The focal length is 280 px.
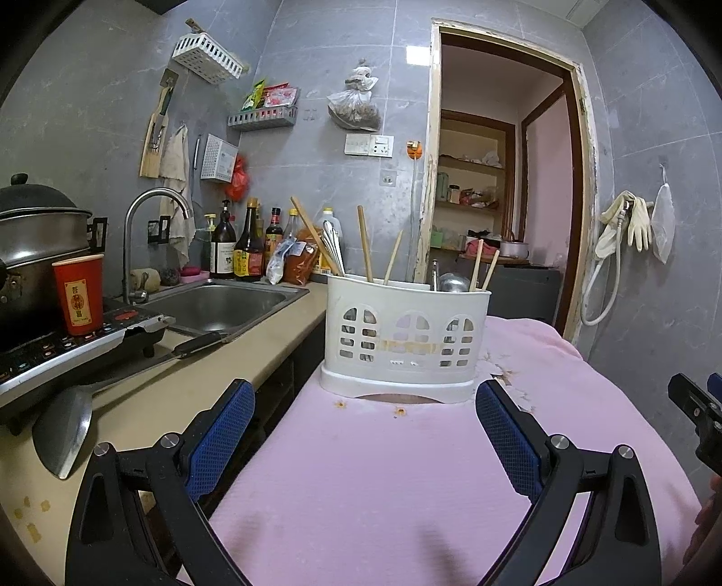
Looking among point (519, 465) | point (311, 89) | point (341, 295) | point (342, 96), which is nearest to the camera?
point (519, 465)

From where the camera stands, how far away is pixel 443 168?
207.2 cm

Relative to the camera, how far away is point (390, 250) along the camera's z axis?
958mm

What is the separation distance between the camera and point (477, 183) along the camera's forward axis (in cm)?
206.4

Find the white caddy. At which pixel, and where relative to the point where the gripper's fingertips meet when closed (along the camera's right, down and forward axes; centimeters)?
(406, 343), offset (4.6, 0.5, 15.0)

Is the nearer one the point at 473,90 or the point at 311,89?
the point at 311,89

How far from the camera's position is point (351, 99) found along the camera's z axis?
760mm

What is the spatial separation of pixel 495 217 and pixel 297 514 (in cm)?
243.9

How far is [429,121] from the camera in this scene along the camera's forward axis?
833mm

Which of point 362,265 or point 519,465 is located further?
point 362,265

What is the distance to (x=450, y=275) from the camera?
345 millimetres

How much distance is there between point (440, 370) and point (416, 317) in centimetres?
6.8

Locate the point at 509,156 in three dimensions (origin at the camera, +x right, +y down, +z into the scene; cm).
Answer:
(122.7, -123.6, 183.4)

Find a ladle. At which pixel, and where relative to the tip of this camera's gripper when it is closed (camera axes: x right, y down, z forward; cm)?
(454, 283), offset (11.5, -6.1, 20.3)

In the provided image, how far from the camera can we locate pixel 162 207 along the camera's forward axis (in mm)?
616

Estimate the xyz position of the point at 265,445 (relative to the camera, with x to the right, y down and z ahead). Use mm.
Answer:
(-83, 121, 206)

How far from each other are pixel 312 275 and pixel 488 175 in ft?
6.449

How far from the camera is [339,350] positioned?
0.973ft

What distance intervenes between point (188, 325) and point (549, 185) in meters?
2.029
